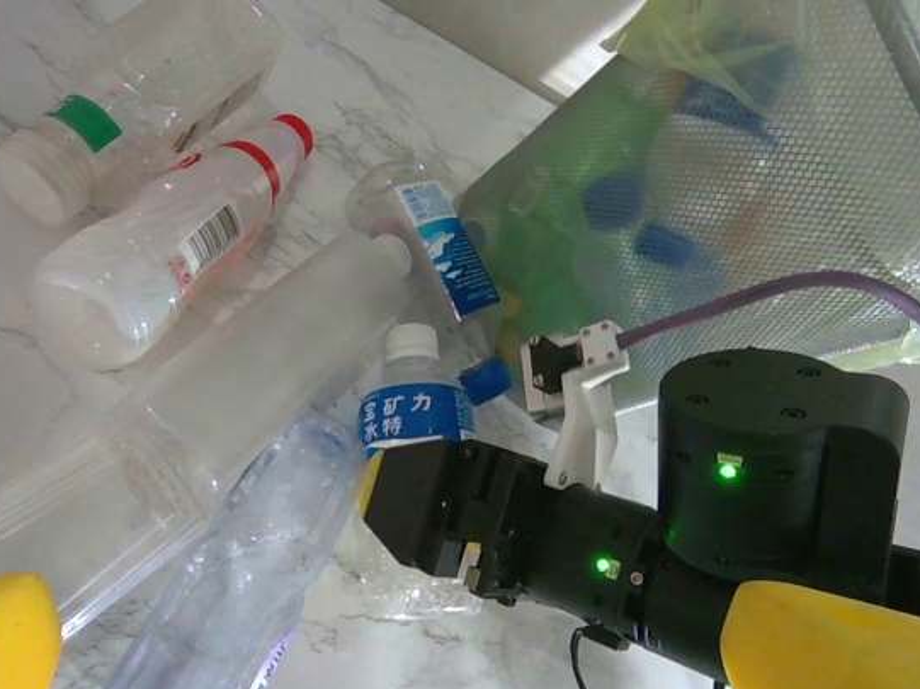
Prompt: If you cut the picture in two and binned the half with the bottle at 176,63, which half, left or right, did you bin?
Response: Left.

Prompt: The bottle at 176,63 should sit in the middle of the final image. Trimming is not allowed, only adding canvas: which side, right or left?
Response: Left.

